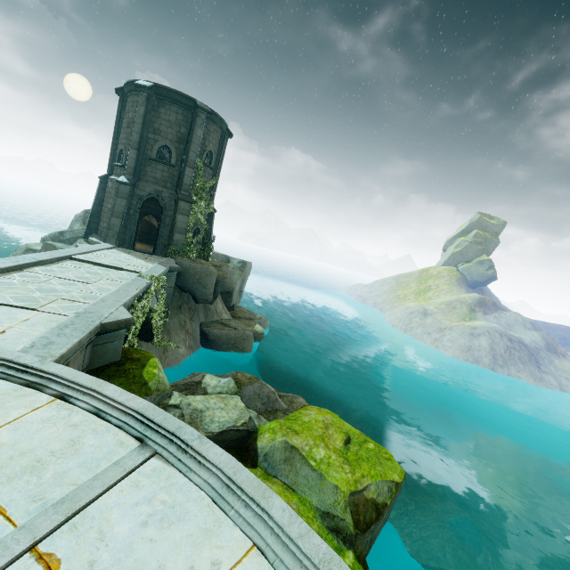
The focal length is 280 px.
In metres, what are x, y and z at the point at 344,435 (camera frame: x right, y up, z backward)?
(1.71, -4.33, -8.22)

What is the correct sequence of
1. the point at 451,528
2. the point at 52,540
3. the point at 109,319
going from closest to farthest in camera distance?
the point at 52,540 < the point at 109,319 < the point at 451,528

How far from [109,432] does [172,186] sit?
56.9 feet

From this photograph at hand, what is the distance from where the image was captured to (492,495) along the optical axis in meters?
22.4

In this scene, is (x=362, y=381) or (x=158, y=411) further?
(x=362, y=381)

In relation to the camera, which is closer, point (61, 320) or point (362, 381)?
point (61, 320)

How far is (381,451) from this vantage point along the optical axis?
26.9ft

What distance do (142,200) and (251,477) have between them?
18.2 m

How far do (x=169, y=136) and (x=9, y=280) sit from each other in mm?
13173

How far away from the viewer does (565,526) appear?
1941 cm

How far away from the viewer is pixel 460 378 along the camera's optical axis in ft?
104

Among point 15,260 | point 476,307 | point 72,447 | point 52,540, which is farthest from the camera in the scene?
point 476,307

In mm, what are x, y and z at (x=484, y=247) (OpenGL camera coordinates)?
(42627, 8106, -61031)

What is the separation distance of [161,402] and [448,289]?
188 feet

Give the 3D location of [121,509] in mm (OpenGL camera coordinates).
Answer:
(-1562, -2150, -2725)

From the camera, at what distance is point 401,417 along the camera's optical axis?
92.6 feet

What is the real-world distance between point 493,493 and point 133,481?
30232mm

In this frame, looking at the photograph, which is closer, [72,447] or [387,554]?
[72,447]

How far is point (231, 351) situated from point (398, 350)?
2779 cm

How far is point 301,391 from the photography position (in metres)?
30.3

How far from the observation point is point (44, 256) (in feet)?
33.9

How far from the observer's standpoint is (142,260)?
15.1 metres

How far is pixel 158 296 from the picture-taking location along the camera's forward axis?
14.6 meters
